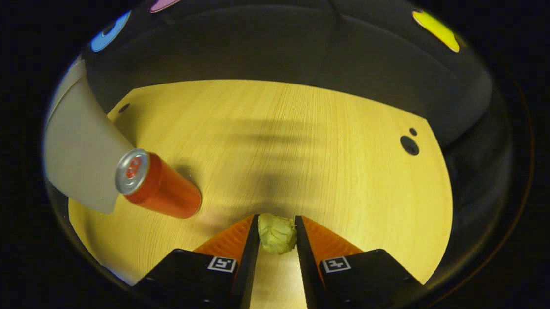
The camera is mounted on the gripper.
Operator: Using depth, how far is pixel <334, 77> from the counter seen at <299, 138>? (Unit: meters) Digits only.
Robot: 0.210
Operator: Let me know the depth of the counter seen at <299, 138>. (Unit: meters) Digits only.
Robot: 0.237
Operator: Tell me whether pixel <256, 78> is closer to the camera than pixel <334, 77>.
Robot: no
